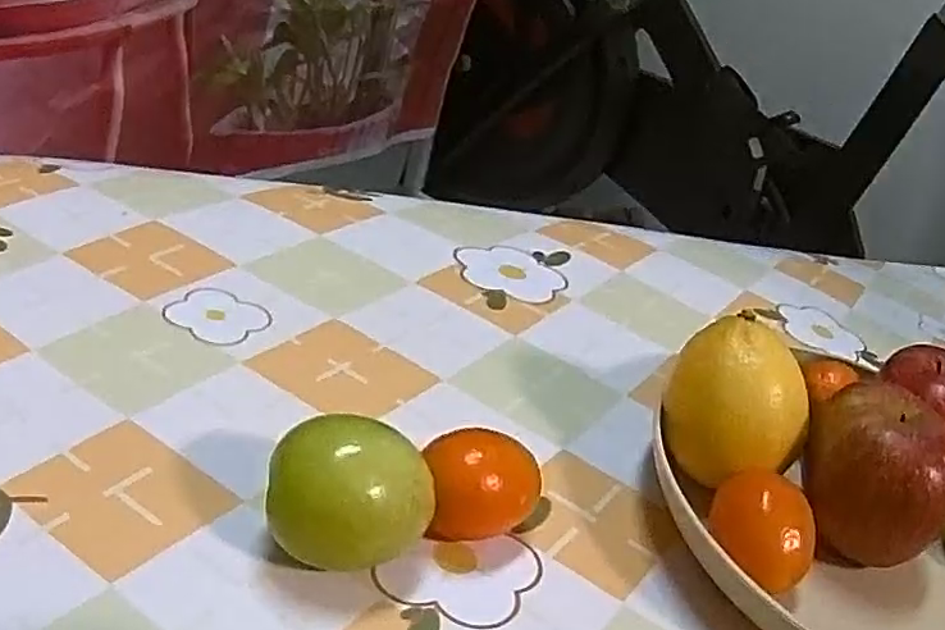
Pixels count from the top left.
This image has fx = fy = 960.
A bar sliding in from the right side of the image would reach which one last, the green fruit at (346, 491) or the lemon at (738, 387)?
The green fruit

After releasing the orange at (758, 514), which way in the camera image should the wrist move to get to the green fruit at (346, 491), left or right?
Left

Relative to the lemon, is steering to the right a move toward or away from it?
Toward

If the orange at (758, 514) were pushed to the left in the image, would it end up nearer the photo's centre?
Yes

